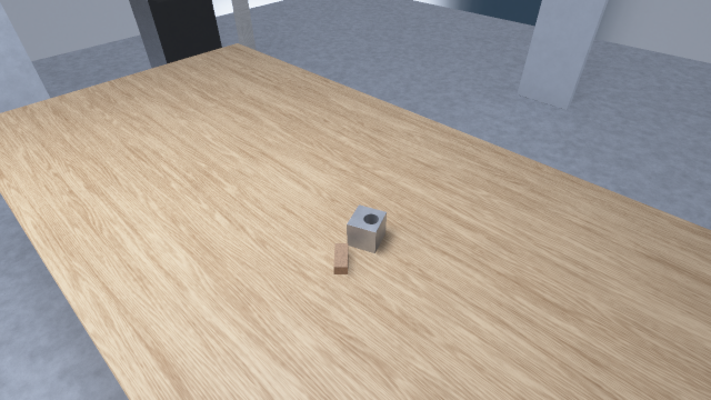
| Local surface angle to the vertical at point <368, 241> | 0 deg |
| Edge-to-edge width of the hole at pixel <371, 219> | 3cm |
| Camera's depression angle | 40 deg |
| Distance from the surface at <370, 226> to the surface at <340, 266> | 10cm |
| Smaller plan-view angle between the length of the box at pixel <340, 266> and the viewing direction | 1 deg |
